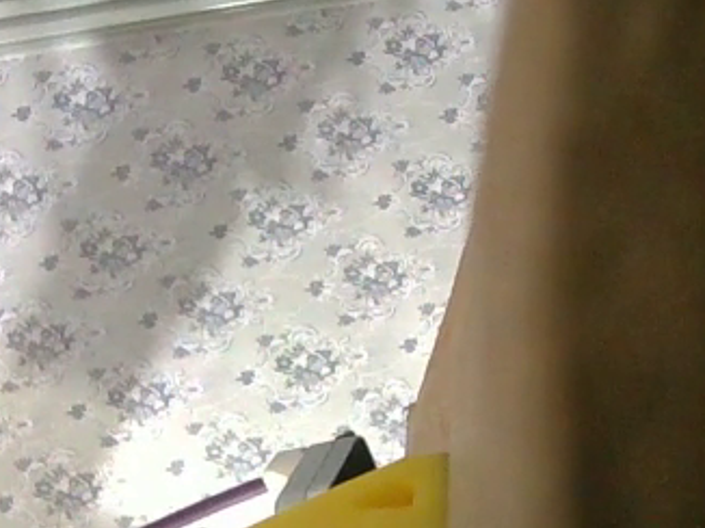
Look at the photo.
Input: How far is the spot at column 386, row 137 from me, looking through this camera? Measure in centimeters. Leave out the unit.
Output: 67.3
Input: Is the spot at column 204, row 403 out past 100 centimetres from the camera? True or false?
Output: false
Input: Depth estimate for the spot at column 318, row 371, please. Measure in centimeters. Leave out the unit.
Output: 69.0
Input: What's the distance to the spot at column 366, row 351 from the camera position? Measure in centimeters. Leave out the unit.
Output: 68.9
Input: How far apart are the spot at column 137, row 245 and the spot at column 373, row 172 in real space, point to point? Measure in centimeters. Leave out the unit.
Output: 19.1
